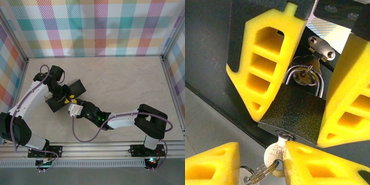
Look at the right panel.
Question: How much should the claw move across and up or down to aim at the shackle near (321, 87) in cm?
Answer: right by 4 cm; up by 1 cm

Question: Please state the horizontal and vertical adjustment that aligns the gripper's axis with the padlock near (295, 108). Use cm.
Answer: right by 2 cm; up by 1 cm

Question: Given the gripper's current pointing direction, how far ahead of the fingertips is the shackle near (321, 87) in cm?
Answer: approx. 4 cm

